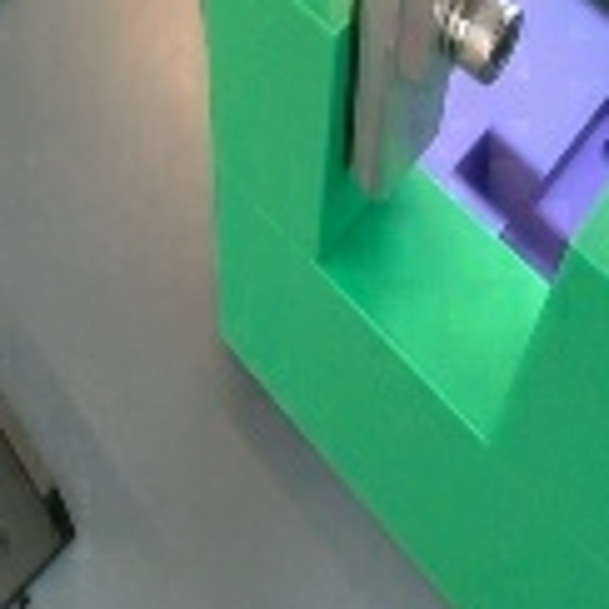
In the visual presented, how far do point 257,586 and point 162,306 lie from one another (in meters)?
0.12

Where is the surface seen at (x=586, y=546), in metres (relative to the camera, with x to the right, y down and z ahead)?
(0.047, 0.030, 0.134)

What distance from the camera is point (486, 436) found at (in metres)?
0.14

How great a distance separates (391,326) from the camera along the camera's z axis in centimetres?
15.0

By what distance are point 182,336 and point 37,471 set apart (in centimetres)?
10.5

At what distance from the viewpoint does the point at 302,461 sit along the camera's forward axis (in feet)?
1.27

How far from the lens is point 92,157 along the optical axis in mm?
455

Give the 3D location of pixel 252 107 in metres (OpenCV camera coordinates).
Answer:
(-0.010, -0.027, 0.143)

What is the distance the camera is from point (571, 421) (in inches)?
4.73

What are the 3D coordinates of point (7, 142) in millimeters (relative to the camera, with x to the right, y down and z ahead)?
(-178, -73, 457)

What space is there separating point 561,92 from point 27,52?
325 millimetres

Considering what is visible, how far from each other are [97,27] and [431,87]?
0.41m

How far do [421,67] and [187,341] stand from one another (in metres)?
0.31

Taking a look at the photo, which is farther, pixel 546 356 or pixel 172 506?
pixel 172 506

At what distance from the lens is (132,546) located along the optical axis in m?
0.37

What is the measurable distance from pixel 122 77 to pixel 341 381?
0.35 meters

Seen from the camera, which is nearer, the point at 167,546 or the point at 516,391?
the point at 516,391

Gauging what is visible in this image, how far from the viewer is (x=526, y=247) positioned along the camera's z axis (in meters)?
0.43

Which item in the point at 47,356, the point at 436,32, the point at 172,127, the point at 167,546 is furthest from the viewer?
the point at 172,127

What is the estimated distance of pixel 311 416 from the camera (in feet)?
0.64

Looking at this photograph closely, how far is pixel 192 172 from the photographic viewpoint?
17.86 inches

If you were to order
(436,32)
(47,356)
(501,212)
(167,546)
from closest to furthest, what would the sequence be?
(436,32), (167,546), (47,356), (501,212)

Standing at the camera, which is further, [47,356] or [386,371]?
[47,356]
